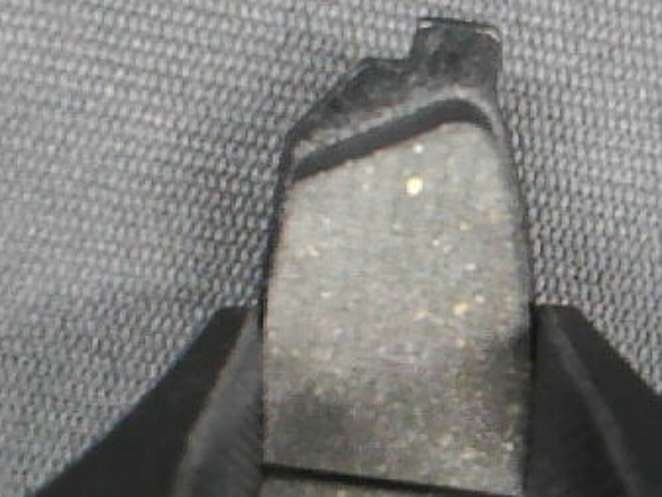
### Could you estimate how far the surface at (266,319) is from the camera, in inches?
4.7 in

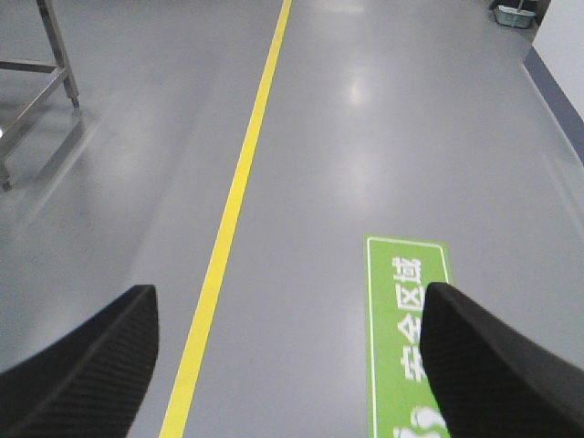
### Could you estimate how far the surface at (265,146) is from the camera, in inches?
73.7 in

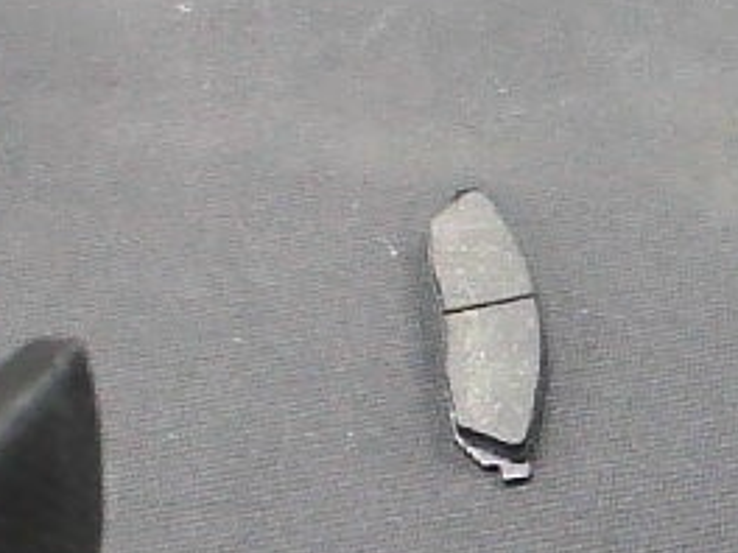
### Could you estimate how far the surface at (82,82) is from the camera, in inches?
22.8 in

